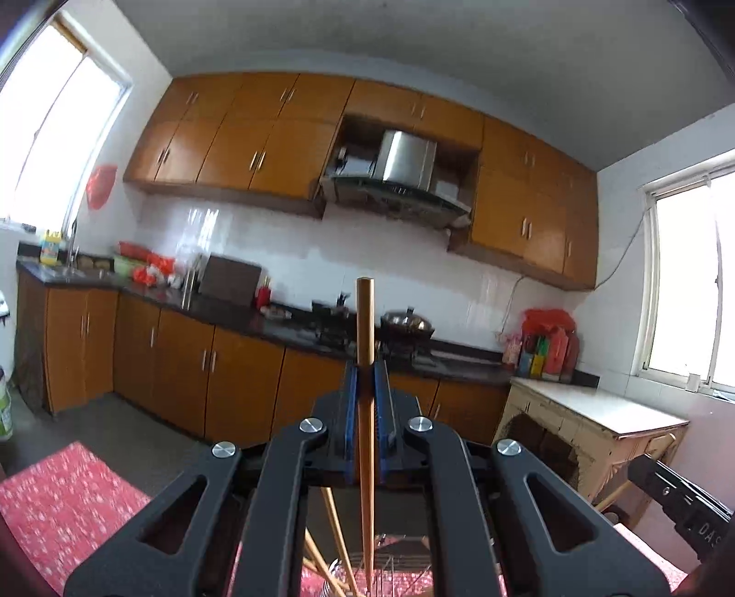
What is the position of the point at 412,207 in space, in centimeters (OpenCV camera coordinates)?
(26.2, -52.3, 156.5)

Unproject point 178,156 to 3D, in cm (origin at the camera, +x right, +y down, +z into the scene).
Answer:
(-127.4, -95.7, 142.3)

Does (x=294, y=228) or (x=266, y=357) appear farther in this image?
(x=294, y=228)

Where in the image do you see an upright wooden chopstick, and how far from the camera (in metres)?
[365, 322], 0.113 metres

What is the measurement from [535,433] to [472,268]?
3.881 feet

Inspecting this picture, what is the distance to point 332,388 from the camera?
4.182 feet

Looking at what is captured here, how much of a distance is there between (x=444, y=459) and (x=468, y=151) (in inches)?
75.07

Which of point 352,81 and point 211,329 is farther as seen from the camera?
point 352,81

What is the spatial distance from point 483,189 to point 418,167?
0.414 m

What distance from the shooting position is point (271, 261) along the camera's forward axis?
182.1 centimetres

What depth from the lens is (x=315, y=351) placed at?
1270mm

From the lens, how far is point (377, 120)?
1.489m

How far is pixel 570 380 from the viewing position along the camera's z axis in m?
1.554

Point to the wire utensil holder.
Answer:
(391,570)

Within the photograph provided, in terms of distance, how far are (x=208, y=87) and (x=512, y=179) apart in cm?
227.5

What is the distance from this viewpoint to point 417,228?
6.149ft

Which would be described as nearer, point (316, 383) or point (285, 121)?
point (316, 383)

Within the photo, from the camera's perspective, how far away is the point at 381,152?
156.0cm

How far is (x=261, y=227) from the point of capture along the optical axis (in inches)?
71.83
